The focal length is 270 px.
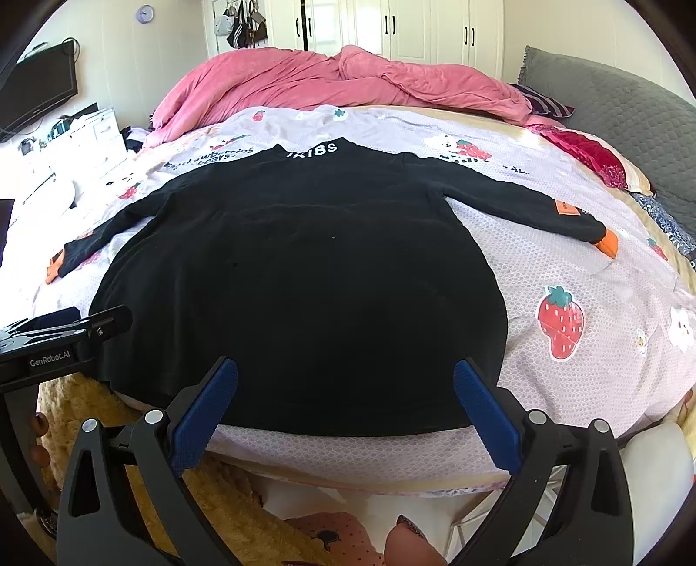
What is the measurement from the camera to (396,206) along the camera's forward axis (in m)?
0.297

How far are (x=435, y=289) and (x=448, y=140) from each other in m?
0.496

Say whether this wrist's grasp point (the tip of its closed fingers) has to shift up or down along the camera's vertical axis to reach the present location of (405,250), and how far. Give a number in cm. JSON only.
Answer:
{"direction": "up", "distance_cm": 6.8}

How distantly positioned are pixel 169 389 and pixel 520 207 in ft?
1.477

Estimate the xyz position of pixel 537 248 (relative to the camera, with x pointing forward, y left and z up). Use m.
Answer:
(0.227, -0.202, 0.039)

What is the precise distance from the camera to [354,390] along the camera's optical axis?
15.4cm

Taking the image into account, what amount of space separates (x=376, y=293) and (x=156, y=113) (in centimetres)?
120.3

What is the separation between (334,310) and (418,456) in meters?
0.117

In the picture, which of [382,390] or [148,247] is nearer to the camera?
[382,390]

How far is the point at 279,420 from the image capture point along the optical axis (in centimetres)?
14.8

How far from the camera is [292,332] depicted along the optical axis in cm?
18.4

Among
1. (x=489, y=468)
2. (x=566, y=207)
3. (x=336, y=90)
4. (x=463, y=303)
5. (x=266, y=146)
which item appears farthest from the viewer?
(x=336, y=90)

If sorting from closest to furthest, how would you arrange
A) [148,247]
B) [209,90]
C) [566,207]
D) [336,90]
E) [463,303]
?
1. [463,303]
2. [148,247]
3. [566,207]
4. [209,90]
5. [336,90]

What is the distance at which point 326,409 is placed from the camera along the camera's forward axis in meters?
0.149

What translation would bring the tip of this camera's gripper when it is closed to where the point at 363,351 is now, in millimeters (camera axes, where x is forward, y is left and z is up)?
(40, -10, -6)

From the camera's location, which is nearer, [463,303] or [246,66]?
[463,303]

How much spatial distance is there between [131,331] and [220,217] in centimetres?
18.0

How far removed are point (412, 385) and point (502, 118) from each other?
4.306ft

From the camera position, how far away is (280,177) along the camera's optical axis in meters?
0.377

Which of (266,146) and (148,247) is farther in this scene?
(266,146)

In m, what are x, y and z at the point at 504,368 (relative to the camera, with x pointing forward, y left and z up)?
(0.155, -0.110, -0.057)

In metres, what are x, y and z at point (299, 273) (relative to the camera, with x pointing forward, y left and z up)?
(0.224, 0.040, 0.011)

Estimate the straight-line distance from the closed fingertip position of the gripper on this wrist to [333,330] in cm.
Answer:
5.4

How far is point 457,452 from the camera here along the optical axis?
133 millimetres

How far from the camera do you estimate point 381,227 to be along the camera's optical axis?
0.263m

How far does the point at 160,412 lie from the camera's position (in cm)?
6.2

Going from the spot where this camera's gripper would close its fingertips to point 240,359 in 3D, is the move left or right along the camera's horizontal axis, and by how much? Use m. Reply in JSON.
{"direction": "left", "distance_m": 0.075}
